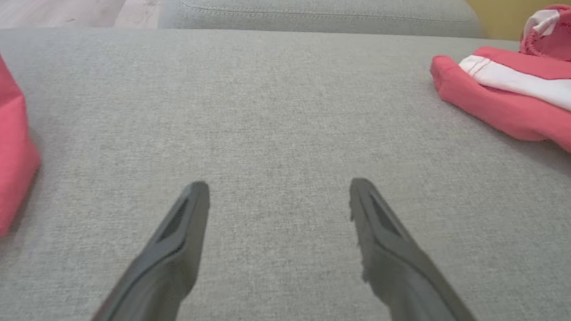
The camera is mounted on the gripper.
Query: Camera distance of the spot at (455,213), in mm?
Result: 200mm
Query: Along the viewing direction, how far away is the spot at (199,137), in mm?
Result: 228mm
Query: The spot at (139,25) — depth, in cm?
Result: 123.5cm
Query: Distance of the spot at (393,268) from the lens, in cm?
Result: 7.9cm
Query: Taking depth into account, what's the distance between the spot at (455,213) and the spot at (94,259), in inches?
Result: 7.4in
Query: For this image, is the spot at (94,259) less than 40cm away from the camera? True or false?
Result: True
